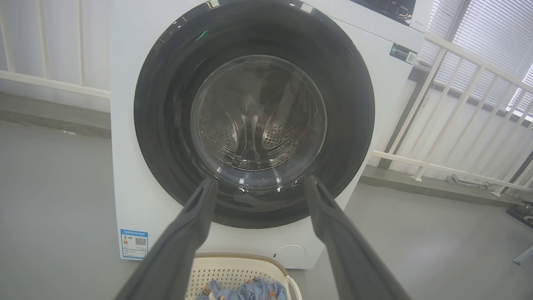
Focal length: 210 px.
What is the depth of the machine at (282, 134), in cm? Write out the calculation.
True size ≈ 59.3 cm
Opposite edges: (112, 134), (379, 134)
Size in pixels = 379 - 112 = 267 px
Depth = focal length · true size / size in pixels = 210 · 59.3 / 267 = 46.6 cm
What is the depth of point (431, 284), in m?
0.794
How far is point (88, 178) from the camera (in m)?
0.844
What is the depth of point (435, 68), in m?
1.334
